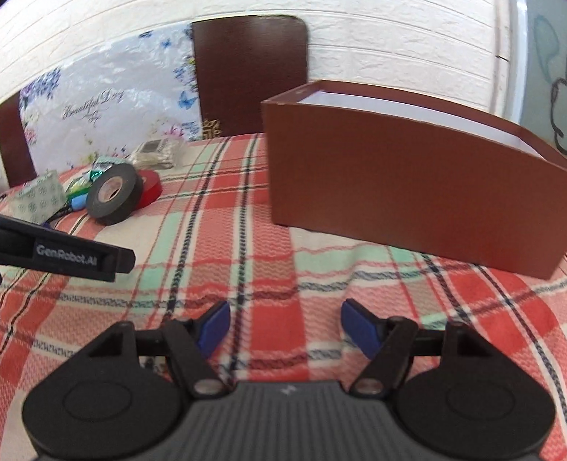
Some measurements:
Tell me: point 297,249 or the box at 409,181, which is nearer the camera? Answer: box at 409,181
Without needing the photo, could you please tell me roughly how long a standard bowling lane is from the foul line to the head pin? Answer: About 60 feet (18 metres)
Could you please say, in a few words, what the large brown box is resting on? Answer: A plaid tablecloth
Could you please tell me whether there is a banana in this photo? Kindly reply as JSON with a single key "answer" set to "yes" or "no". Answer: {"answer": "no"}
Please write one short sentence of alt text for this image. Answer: A large open brown box and some small items sit on a red, white and green plaid tablecloth, with black gripper parts in the foreground.
